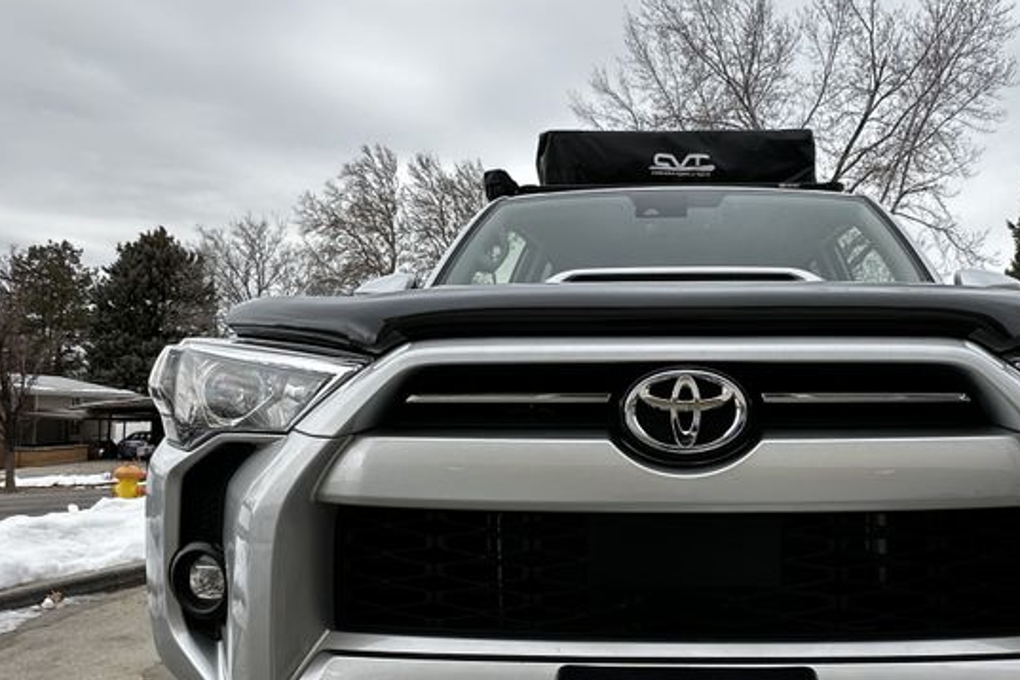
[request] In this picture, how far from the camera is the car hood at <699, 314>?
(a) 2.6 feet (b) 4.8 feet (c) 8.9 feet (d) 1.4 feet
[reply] b
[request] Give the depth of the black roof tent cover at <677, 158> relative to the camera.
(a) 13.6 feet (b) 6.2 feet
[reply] a
